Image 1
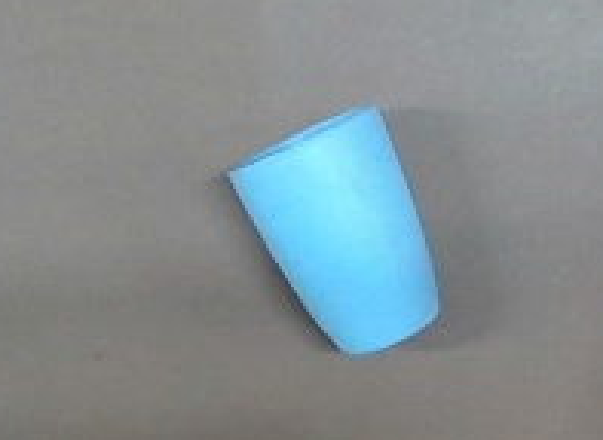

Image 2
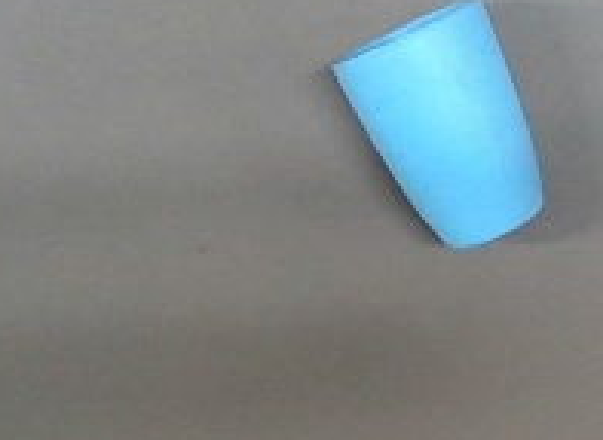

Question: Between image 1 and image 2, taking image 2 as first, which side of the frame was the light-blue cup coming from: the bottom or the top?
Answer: the top

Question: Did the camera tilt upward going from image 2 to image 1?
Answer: yes

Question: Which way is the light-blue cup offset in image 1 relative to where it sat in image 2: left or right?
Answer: left

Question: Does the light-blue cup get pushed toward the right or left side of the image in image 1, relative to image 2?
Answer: left

